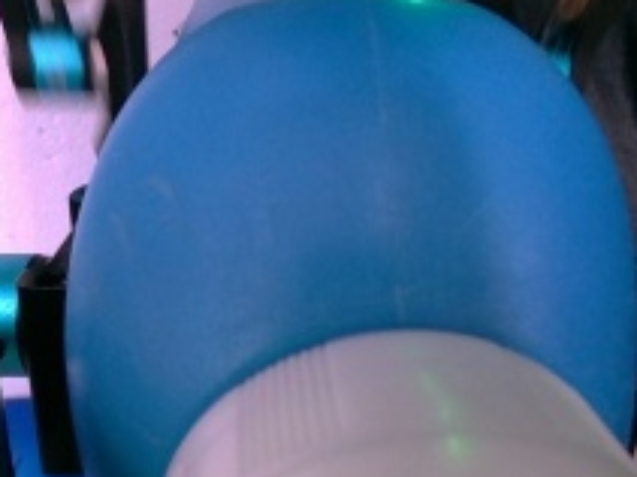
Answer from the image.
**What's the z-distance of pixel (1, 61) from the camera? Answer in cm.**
around 27.7 cm

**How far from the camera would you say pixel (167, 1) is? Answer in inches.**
around 11.0 in

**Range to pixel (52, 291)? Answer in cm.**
around 9.1 cm

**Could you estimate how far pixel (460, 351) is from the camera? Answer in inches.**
around 2.7 in

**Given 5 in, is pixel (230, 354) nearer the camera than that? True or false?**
true

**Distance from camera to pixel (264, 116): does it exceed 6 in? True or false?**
false

